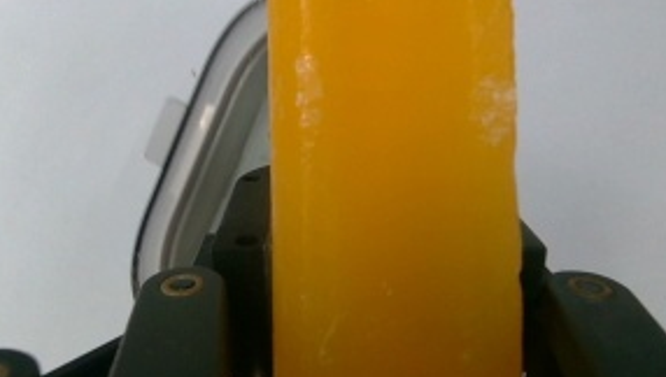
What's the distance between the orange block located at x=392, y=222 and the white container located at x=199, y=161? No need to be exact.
Approximately 0.12 meters
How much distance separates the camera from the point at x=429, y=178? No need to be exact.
Approximately 0.07 meters
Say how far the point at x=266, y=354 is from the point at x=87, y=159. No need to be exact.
Approximately 0.17 meters
